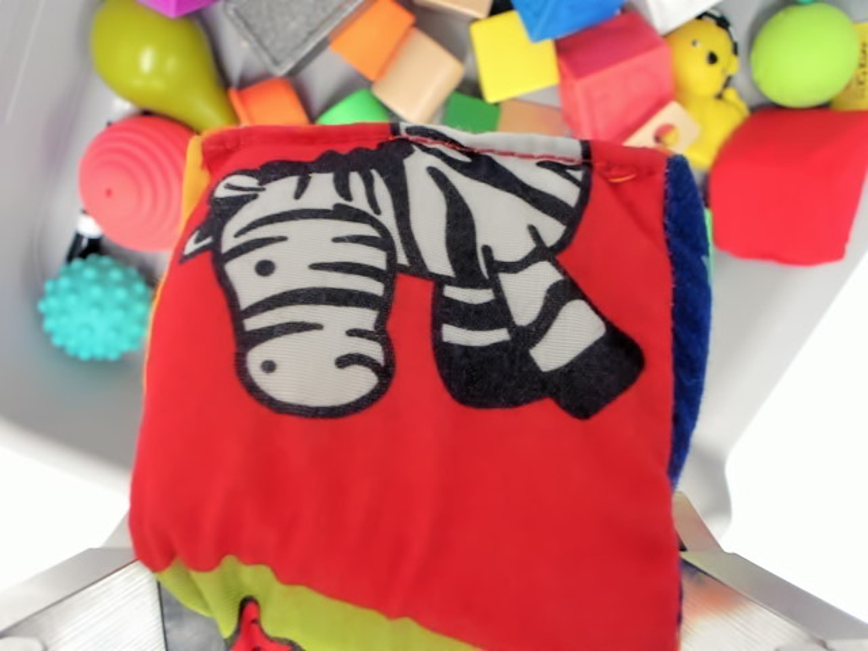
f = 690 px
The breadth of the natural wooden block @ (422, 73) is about 4.0 cm.
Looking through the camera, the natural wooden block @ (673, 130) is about 40.6 cm away.
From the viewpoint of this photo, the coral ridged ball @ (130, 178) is 39.2 cm away.
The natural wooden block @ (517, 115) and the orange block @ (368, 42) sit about 10.5 cm from each other.
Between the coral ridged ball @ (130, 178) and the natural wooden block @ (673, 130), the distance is 31.4 cm.
